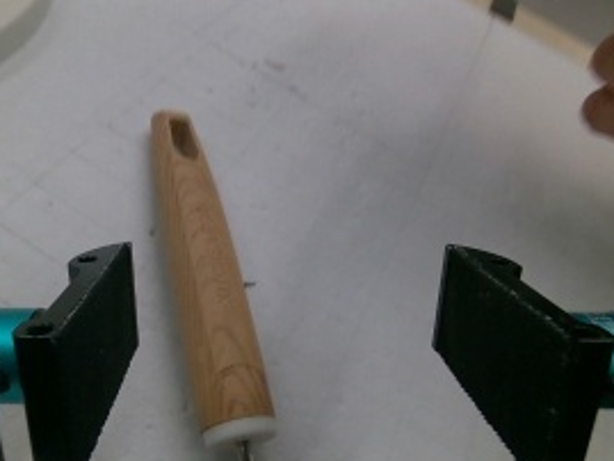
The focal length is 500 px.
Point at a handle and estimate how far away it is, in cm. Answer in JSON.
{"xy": [213, 290], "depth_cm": 14.1}
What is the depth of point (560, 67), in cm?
33.4
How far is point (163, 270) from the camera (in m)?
0.16
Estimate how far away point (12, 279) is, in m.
0.15
